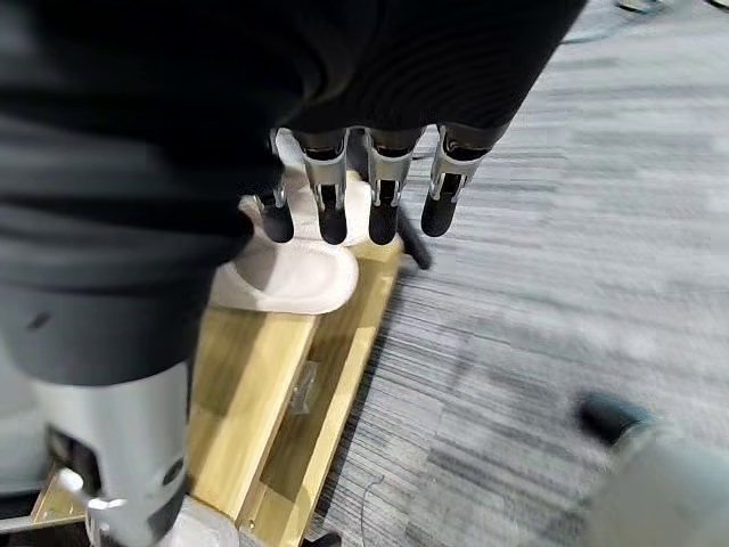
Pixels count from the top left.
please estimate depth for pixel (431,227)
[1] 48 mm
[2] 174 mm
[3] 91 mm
[2]
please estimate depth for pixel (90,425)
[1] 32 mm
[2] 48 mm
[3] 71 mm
[3]
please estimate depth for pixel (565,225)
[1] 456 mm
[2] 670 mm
[2]
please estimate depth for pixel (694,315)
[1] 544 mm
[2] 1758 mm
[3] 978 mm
[1]
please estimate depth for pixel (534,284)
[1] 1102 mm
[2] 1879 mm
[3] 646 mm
[3]
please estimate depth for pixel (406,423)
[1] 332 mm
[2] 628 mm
[2]
